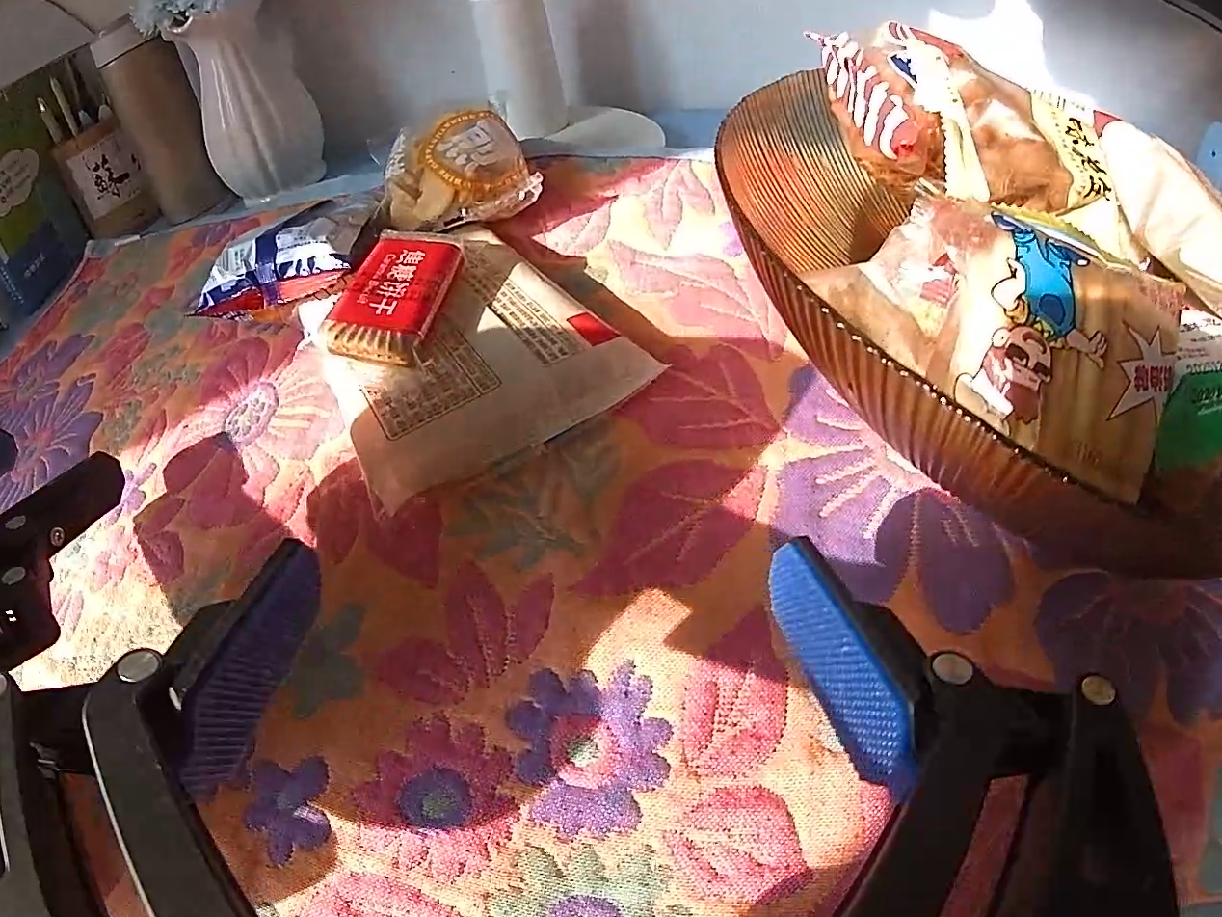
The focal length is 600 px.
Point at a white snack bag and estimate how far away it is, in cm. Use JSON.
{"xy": [515, 367], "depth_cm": 19.2}
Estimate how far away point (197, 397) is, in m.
0.25
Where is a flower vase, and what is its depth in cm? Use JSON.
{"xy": [262, 127], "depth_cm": 37.4}
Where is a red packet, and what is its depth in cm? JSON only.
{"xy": [391, 302], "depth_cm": 20.1}
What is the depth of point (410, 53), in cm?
41.5
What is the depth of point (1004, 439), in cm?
7.8
